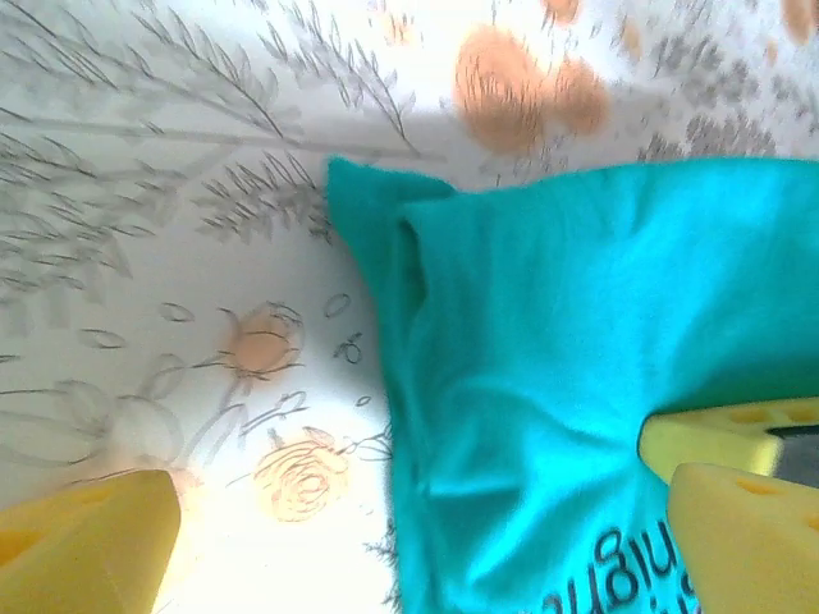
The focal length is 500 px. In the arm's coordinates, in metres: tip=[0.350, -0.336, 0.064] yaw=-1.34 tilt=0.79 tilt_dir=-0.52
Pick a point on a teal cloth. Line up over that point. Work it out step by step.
Teal cloth: pixel (564, 307)
Going straight down, the gripper lands at: (325, 452)
Offset right in the image ~ 0.056 m
Offset up in the image ~ 0.038 m
Image right, in the arm's axes = (cos(yaw), sin(yaw)) = (cos(-1.34), sin(-1.34)) = (0.229, -0.973)
Image up, in the arm's axes = (-sin(yaw), cos(yaw)) = (0.973, 0.229)
Move = offset right * image right + offset up * image up = 0.056 * (0.229, -0.973) + 0.038 * (0.973, 0.229) = (0.050, -0.046) m
Target = tip + move = (0.350, -0.336) + (0.050, -0.046) = (0.400, -0.382) m
Distance to move = sqrt(0.050**2 + (-0.046)**2) = 0.068 m
Already lined up (within 0.02 m)? 0.068 >= 0.02, so no
